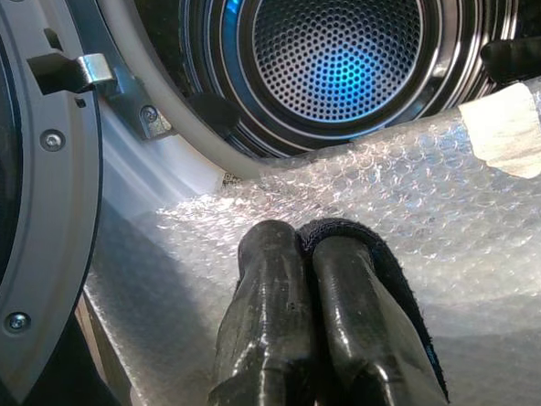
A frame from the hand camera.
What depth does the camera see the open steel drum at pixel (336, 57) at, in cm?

77.2cm

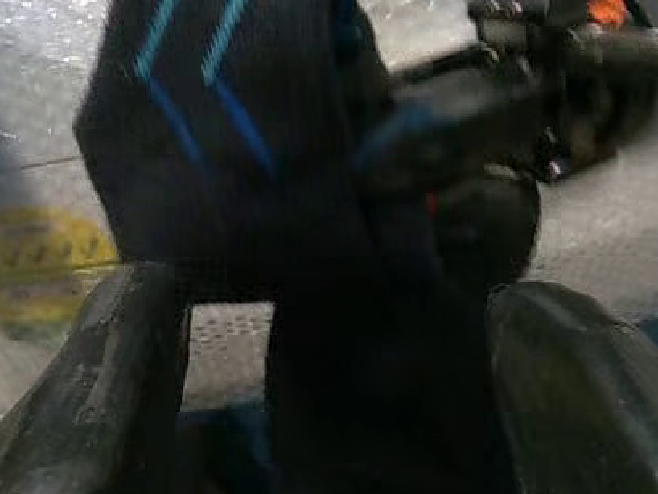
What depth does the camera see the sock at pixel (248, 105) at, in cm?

12.0cm

